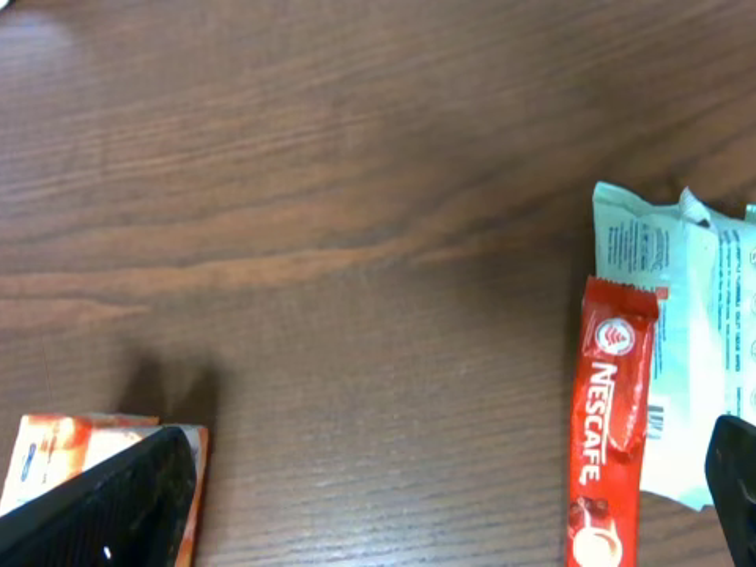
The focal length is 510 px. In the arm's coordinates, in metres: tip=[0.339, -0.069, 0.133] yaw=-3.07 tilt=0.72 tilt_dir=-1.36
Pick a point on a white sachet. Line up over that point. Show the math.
White sachet: pixel (714, 340)
Going straight down, the gripper lands at: (476, 446)
Gap right in the picture ≈ 0.097 m
Gap up in the picture ≈ 0.042 m
Picture right, in the arm's axes = (cos(yaw), sin(yaw)) = (cos(-3.07), sin(-3.07)) = (-0.997, -0.072)
Picture up, in the arm's axes = (-sin(yaw), cos(yaw)) = (0.072, -0.997)
Move = gap right × picture right + gap up × picture up = 0.097 × (-0.997, -0.072) + 0.042 × (0.072, -0.997) = (-0.094, -0.049) m
Goal = tip + move = (0.339, -0.069) + (-0.094, -0.049) = (0.245, -0.118) m
Length of the move = √((-0.094)² + (-0.049)²) = 0.106 m
Lined up before the move (within 0.02 m)? 0.106 ≥ 0.02, so no
